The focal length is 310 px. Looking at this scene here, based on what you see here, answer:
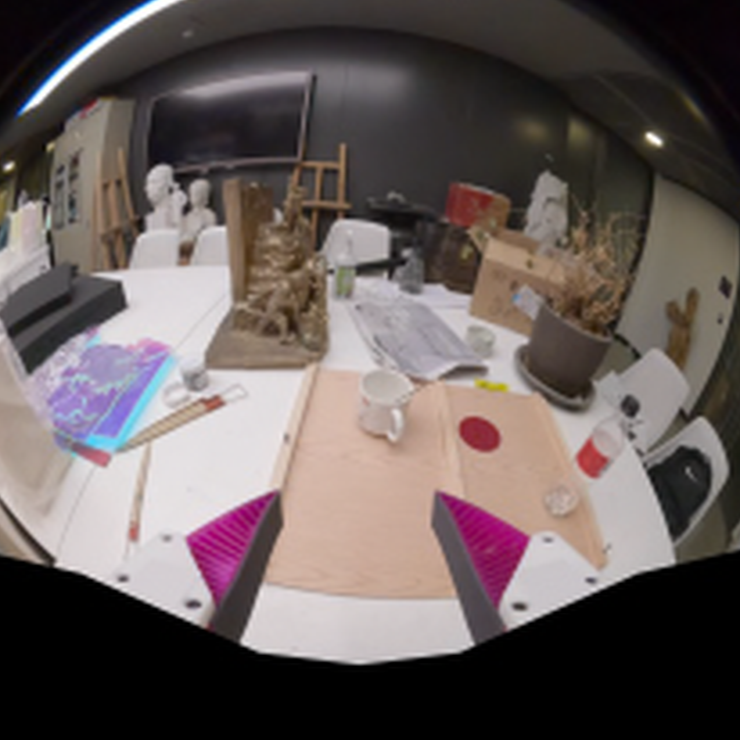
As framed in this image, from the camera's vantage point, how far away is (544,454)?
0.548 metres

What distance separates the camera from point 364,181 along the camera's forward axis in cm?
214.7

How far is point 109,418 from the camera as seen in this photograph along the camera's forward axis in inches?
16.16

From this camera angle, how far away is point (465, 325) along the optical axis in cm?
96.9

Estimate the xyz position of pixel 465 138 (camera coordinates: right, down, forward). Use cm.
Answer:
(77.6, -186.3, 190.2)

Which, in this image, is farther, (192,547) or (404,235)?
(404,235)

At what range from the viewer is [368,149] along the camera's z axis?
199.1 centimetres

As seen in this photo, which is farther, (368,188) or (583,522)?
(368,188)

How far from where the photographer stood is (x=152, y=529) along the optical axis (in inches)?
12.59

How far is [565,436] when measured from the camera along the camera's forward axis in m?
0.598

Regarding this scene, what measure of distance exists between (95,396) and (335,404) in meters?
0.505

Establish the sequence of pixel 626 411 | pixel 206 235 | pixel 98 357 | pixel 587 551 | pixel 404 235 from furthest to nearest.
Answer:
pixel 404 235 > pixel 206 235 > pixel 98 357 > pixel 587 551 > pixel 626 411

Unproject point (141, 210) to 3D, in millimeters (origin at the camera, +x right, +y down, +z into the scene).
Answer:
(-2037, -1471, 1958)

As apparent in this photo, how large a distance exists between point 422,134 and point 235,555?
2.679 m

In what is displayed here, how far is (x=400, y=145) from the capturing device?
1969mm

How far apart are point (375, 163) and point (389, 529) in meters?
2.475

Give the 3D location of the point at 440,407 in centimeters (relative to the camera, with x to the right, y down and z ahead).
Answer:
(13.8, 7.3, 60.4)

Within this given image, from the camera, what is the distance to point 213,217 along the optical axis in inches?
80.74

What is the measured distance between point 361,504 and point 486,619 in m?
0.385

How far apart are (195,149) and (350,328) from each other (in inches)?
93.53

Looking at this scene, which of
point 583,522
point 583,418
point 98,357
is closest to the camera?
point 583,522

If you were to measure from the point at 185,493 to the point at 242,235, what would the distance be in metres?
0.532

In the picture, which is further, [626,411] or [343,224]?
[343,224]
